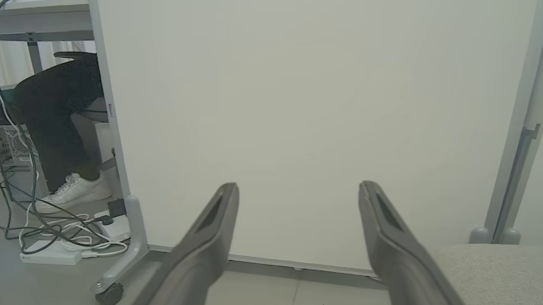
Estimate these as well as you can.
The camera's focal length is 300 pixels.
> Compute the depth difference, the point at 10,71 minus the point at 244,270. Measure in cm. A rough figure will do. Answer in JSON.
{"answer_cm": 127}
> Compute the depth difference, the point at 20,212 minus the point at 278,221. Measure in cm. A rough figure will do. Answer in JSON.
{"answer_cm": 49}
> Compute the depth difference, the point at 92,263 minus the point at 366,167. Measure in cm. A rough figure will do. Answer in JSON.
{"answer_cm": 28}
> Tell me how far into the scene the point at 419,177 sits, measured from the camera. Measure in cm. A rough figure will do. Answer in JSON.
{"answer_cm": 69}
